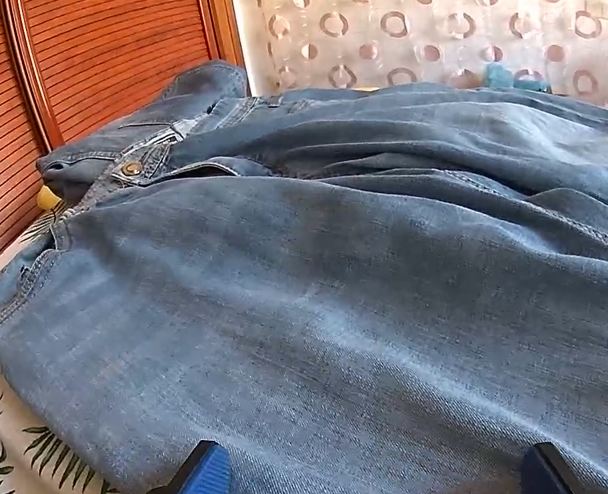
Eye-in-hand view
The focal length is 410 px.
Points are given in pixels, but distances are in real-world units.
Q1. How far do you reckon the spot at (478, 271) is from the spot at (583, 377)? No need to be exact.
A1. Somewhere around 0.06 metres.

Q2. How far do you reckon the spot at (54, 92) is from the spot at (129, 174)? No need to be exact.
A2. Somewhere around 0.71 metres.

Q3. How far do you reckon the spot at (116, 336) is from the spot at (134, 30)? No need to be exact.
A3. Somewhere around 1.14 metres.

